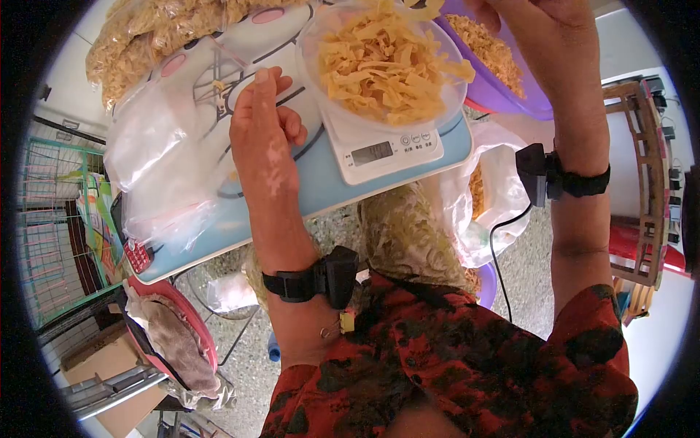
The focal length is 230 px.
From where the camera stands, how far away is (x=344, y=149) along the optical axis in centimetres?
24.2

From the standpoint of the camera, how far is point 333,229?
0.80 metres

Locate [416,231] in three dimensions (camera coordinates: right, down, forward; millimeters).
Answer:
(92, 20, 354)

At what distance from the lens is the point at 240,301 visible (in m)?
0.67

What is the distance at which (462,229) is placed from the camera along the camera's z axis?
1.416 feet

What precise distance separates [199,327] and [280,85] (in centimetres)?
44.2

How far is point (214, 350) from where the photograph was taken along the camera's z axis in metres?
0.35

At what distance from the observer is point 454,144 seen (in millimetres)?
287

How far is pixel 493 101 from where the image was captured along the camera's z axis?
1.014 feet

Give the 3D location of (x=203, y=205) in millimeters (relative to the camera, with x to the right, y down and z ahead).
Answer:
(-190, -17, 226)

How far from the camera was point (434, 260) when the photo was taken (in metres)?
0.36

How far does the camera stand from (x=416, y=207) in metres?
0.35

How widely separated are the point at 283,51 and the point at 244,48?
8.0 centimetres

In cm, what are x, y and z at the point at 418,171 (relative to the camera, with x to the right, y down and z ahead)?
(7.5, -6.1, 27.6)
